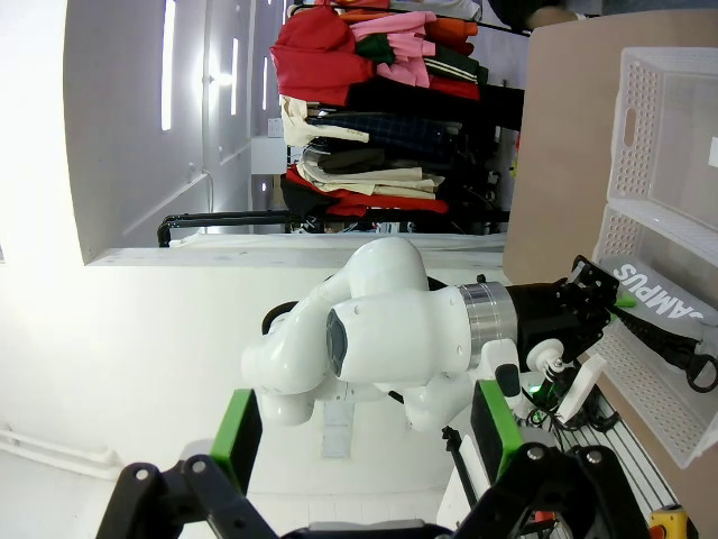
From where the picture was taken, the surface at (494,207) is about 3.02 metres away.
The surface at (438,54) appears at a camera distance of 1.58 metres.
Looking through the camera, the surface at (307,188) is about 2.04 metres away.
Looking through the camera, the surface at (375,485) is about 2.73 metres away.
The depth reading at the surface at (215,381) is 2.20 metres.
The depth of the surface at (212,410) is 2.31 metres.
